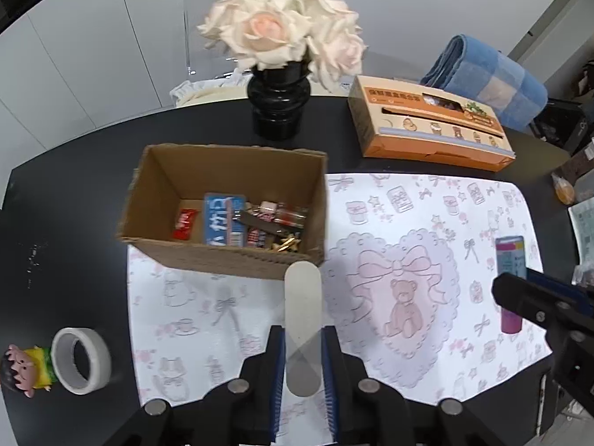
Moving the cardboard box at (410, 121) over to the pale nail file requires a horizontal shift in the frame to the left.
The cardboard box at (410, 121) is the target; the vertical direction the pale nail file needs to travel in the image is up.
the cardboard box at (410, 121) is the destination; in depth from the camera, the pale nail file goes farther
